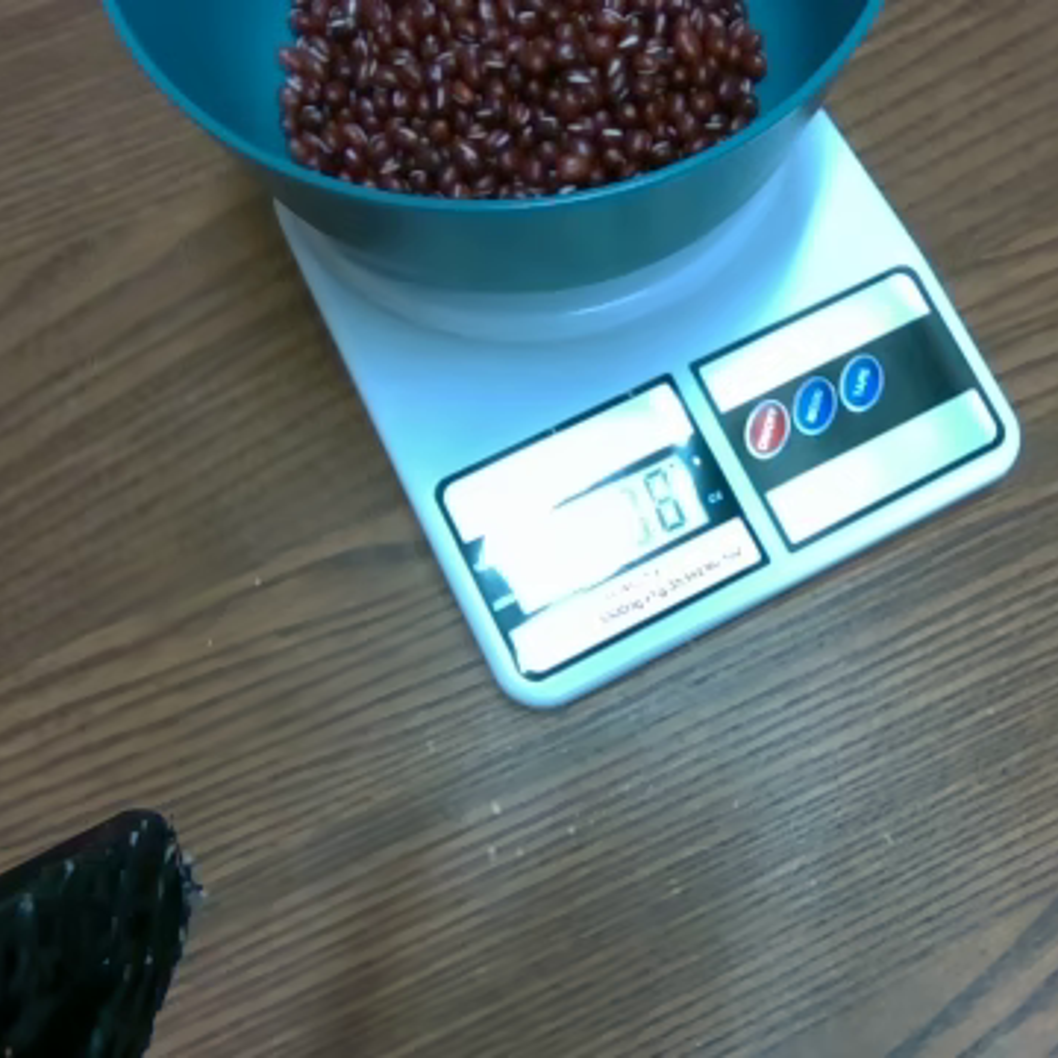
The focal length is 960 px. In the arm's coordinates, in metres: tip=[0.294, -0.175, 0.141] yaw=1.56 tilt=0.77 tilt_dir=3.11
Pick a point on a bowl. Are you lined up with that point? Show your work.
Bowl: at (536, 245)
Spot straight below the gripper: (636, 855)
Offset right in the picture ≈ -0.021 m
Offset up in the picture ≈ 0.115 m
Picture right, in the arm's axes = (cos(yaw), sin(yaw)) = (cos(1.56), sin(1.56)) = (0.011, 1.000)
Picture up, in the arm's axes = (-sin(yaw), cos(yaw)) = (-1.000, 0.011)
Move = offset right × picture right + offset up × picture up = -0.021 × (0.011, 1.000) + 0.115 × (-1.000, 0.011) = (-0.115, -0.020) m
Goal = tip + move = (0.294, -0.175) + (-0.115, -0.020) = (0.179, -0.195) m
Distance to move = √((-0.115)² + (-0.020)²) = 0.117 m
Lined up (within 0.02 m)? 0.117 ≥ 0.02, so no
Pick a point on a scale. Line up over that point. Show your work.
Scale: at (680, 427)
Spot straight below the gripper: (636, 855)
Offset right in the picture ≈ 0.010 m
Offset up in the picture ≈ 0.105 m
Picture right, in the arm's axes = (cos(yaw), sin(yaw)) = (cos(1.56), sin(1.56)) = (0.011, 1.000)
Picture up, in the arm's axes = (-sin(yaw), cos(yaw)) = (-1.000, 0.011)
Move = offset right × picture right + offset up × picture up = 0.010 × (0.011, 1.000) + 0.105 × (-1.000, 0.011) = (-0.105, 0.011) m
Goal = tip + move = (0.294, -0.175) + (-0.105, 0.011) = (0.189, -0.164) m
Distance to move = √((-0.105)² + 0.011²) = 0.106 m
Lined up to begin with (within 0.02 m)? 0.106 ≥ 0.02, so no
